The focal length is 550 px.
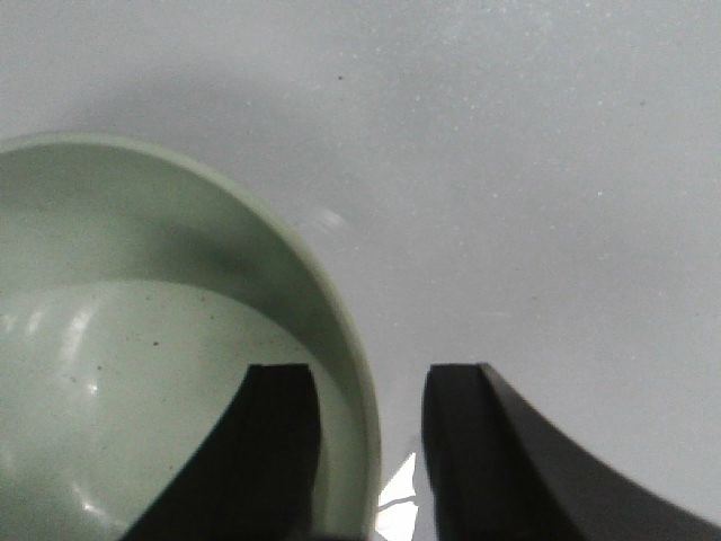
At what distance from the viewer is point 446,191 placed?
0.17 meters

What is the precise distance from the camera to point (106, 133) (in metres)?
0.18

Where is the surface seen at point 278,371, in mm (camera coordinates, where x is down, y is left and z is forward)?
(22, 15, 107)

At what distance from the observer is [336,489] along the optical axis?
0.14 m

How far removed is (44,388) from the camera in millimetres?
168

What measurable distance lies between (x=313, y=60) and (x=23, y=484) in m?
0.15

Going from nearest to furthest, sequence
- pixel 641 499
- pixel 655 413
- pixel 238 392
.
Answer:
pixel 641 499 < pixel 238 392 < pixel 655 413

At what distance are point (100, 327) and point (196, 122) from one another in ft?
0.23

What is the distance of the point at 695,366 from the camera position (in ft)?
0.52

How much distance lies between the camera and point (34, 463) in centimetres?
16.4

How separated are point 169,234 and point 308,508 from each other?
92 mm

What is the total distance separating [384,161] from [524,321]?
63 millimetres

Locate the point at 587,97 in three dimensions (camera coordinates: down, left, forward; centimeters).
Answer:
(-4.6, -6.6, 16.1)

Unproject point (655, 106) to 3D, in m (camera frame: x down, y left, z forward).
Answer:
(-0.043, -0.085, 0.159)

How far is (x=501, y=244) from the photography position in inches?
6.48

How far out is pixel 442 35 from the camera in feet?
0.55

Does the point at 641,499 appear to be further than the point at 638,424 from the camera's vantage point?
No

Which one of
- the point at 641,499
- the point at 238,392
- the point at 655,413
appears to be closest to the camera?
the point at 641,499

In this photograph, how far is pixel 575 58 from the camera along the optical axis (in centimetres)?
16.1

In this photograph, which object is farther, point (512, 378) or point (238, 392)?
point (512, 378)

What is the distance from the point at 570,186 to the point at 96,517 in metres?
0.17

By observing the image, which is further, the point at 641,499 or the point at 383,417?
the point at 383,417

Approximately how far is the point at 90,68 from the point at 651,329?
190 millimetres
